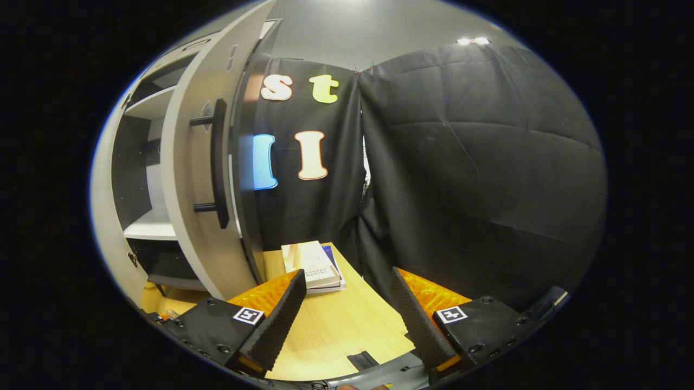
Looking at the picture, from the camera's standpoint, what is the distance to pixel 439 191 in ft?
2.00

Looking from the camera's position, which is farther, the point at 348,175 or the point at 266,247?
the point at 348,175

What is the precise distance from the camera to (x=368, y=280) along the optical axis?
98.8 centimetres

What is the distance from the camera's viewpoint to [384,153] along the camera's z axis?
86.1 cm

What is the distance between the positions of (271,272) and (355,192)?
70.9cm

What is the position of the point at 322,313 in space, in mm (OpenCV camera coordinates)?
(-84, 428, 450)

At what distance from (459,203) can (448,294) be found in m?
0.57

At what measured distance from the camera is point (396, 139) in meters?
0.77

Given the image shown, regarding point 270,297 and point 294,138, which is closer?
point 270,297

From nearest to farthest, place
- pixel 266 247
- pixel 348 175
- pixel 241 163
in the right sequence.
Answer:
1. pixel 241 163
2. pixel 266 247
3. pixel 348 175

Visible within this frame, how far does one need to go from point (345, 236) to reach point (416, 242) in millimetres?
517

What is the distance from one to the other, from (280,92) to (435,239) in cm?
115.2

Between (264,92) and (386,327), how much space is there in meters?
1.29

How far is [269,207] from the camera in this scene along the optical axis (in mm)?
834

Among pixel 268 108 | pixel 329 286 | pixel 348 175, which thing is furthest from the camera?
pixel 348 175

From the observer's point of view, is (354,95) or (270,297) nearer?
(270,297)

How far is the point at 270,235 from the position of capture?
864 mm

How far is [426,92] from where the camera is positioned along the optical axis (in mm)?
556

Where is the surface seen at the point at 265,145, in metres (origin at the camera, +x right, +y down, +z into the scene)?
(-0.399, -0.296, 0.725)

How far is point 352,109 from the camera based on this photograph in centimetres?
96.2

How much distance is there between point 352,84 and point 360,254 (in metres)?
1.33

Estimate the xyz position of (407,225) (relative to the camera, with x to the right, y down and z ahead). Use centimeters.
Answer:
(28.0, 13.8, 76.0)

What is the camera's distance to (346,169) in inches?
40.41
